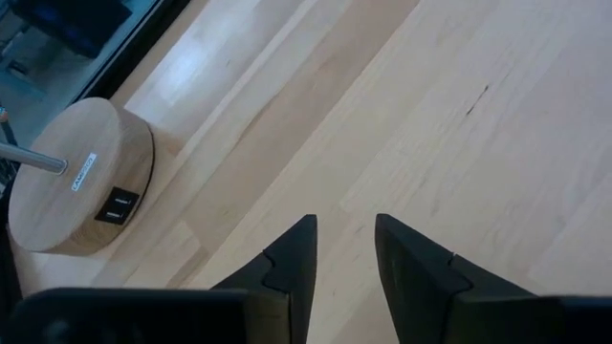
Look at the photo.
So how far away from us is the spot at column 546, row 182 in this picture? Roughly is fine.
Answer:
148 mm
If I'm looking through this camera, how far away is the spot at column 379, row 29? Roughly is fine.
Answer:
219 mm
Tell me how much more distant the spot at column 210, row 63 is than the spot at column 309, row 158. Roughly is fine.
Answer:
77 mm
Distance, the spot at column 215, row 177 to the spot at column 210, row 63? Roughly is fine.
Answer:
117 mm
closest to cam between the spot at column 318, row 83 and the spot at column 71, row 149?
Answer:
the spot at column 318, row 83
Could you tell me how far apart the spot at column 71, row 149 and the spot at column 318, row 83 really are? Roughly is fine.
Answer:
229 mm
